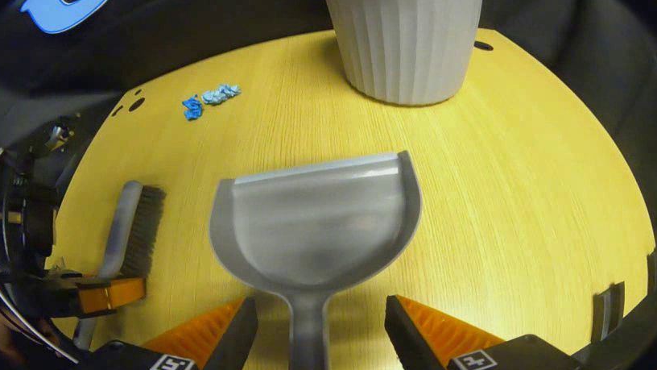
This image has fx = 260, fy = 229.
Tell me the distance from the viewpoint to the spot at (448, 262). I need it in centimetres. Digits only.

20.0

Report the depth value at the dustpan at (313, 233). I need it in centimetres. Digits only.

23.1

For this image, determine the depth of the spot at (394, 160). I need it in centimetres. Digits only.

25.1

